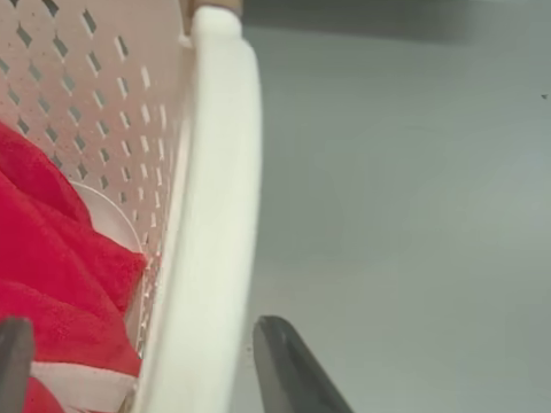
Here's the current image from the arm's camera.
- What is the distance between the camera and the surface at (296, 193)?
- 264 mm or so.
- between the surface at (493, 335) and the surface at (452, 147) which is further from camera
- The surface at (452, 147), it's more distant.
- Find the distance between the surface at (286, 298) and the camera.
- 239 mm.
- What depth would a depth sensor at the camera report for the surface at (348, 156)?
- The camera is 275 mm from the surface at (348, 156).
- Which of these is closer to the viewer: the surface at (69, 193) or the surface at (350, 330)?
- It looks like the surface at (69, 193) is nearer.
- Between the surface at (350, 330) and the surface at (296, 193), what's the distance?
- Close to 66 mm.
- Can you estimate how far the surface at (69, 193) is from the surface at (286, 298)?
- That's roughly 98 mm.
